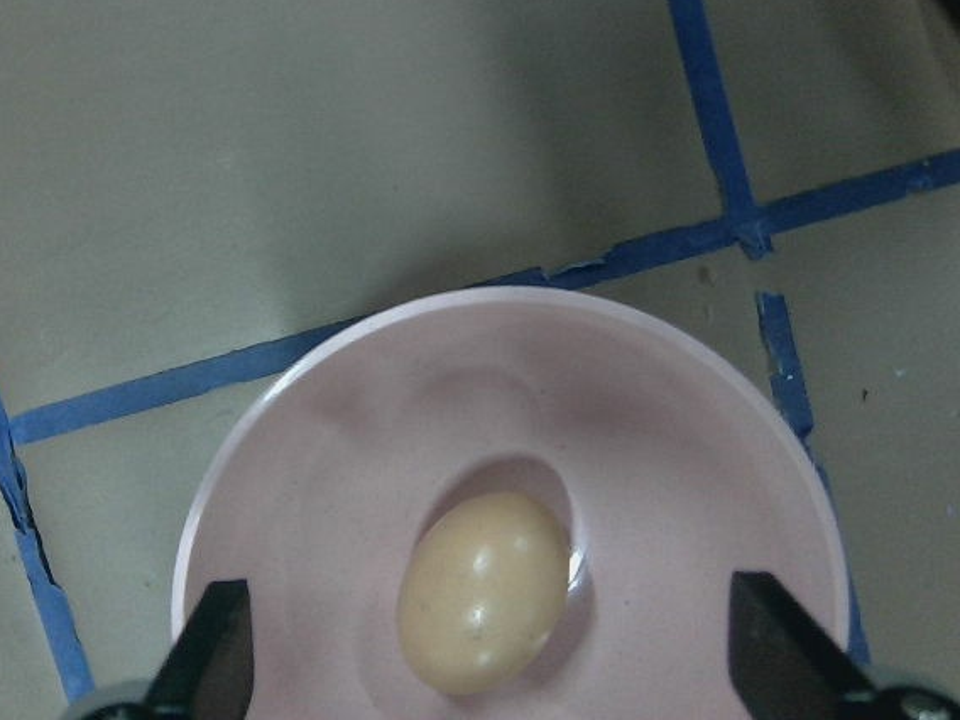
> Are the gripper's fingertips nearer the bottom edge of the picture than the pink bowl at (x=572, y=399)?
Yes.
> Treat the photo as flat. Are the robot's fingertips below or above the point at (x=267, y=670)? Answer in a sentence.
The robot's fingertips appear above the point at (x=267, y=670) in the photo.
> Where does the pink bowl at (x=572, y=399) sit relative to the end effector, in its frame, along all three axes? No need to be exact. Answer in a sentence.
Using the gripper's own axes, the move from the fingertips to the pink bowl is 29 mm right, 28 mm up and 63 mm forward.
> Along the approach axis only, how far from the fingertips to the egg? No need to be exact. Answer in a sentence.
Along where the gripper points, the separation between its tips and the egg is 41 mm.
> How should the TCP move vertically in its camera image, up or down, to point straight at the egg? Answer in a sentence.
To aim directly at the egg, the end effector must shift, in its own camera frame, down.
